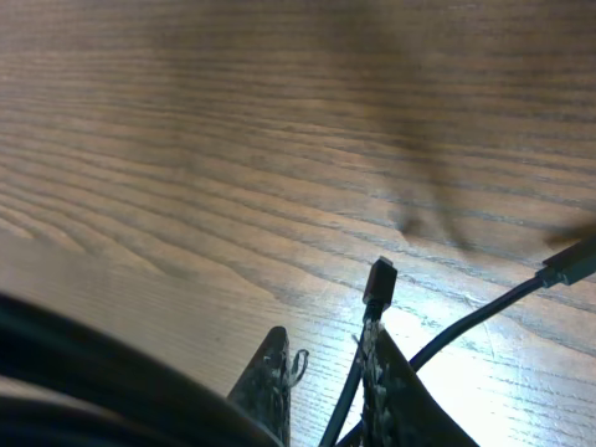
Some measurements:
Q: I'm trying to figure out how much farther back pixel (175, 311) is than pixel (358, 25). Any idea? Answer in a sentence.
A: Pixel (175, 311) sits 7.5 cm further back.
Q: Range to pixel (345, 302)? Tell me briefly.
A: Estimated at 21.0 cm.
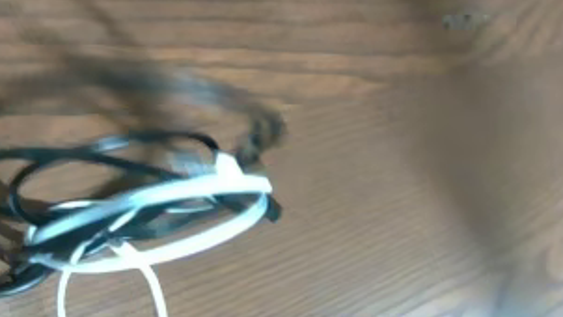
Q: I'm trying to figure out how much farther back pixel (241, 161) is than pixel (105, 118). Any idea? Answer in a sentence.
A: Pixel (241, 161) sits 6.1 cm further back.
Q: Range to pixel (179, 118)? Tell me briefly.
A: Estimated at 32.9 cm.
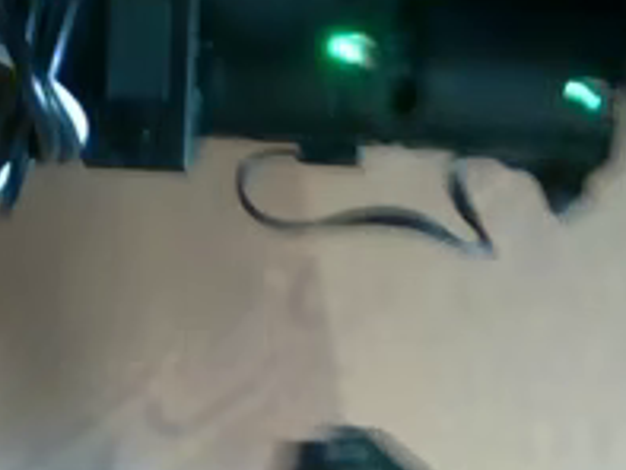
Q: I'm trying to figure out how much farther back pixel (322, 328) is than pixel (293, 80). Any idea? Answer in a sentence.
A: Pixel (322, 328) sits 78.3 cm further back.
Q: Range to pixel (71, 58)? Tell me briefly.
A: Estimated at 25.1 cm.
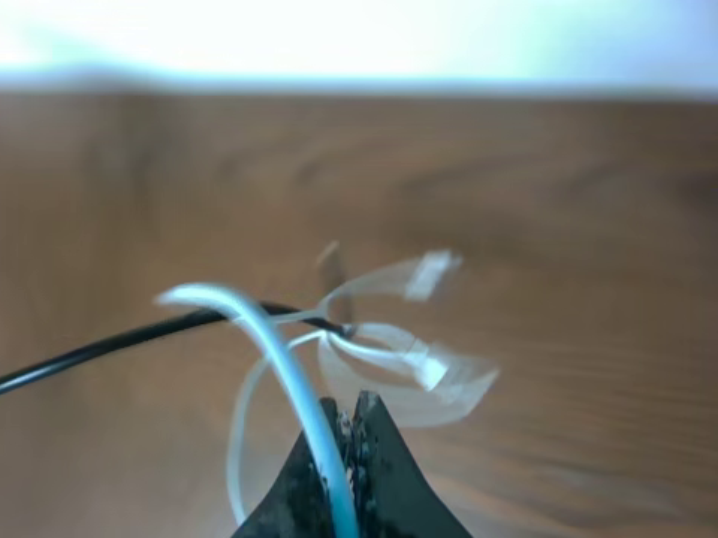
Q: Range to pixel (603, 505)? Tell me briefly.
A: Estimated at 34.6 cm.
